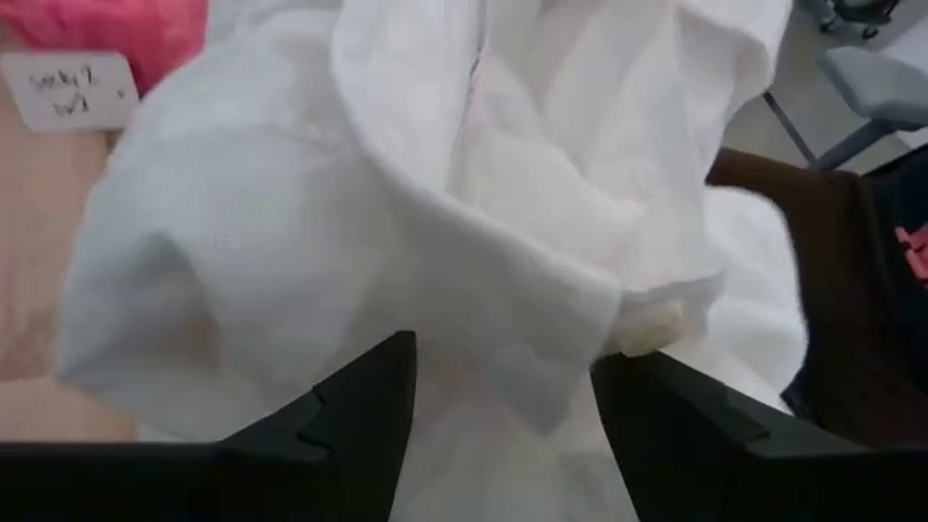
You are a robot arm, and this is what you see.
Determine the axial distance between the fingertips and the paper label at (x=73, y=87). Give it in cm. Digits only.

14.7

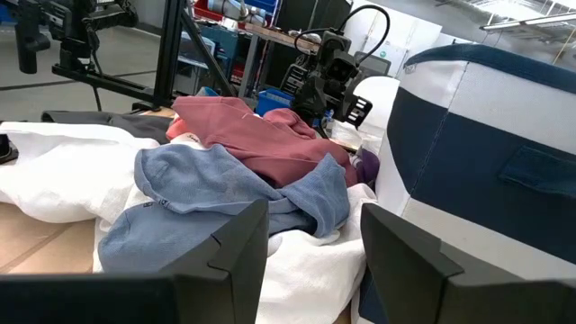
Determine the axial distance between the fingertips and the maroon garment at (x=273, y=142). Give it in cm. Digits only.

20.1

